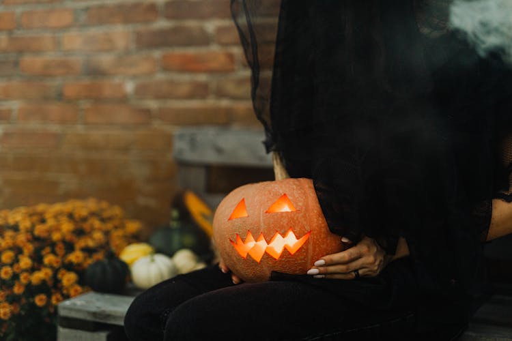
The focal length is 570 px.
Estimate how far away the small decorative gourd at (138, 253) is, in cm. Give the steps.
Endpoints: (121, 260), (149, 244)
True span ~ 11.1 cm
Span in pixels = sqrt((149 - 121)**2 + (260 - 244)**2) = 32 px
Depth = focal length * true span / span in pixels = 570 * 11.1 / 32 = 197.7 cm
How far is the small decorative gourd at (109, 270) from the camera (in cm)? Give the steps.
Endpoints: (84, 273), (129, 273)
True span ~ 12.7 cm
Span in pixels = 129 - 84 = 45 px
Depth = focal length * true span / span in pixels = 570 * 12.7 / 45 = 160.9 cm
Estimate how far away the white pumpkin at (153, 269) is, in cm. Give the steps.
Endpoints: (131, 278), (171, 259)
True span ~ 13.8 cm
Span in pixels = sqrt((171 - 131)**2 + (278 - 259)**2) = 44 px
Depth = focal length * true span / span in pixels = 570 * 13.8 / 44 = 178.8 cm
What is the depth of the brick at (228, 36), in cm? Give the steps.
Endpoints: (214, 35), (237, 35)
True span ~ 8.9 cm
Span in pixels = 237 - 214 = 23 px
Depth = focal length * true span / span in pixels = 570 * 8.9 / 23 = 220.6 cm
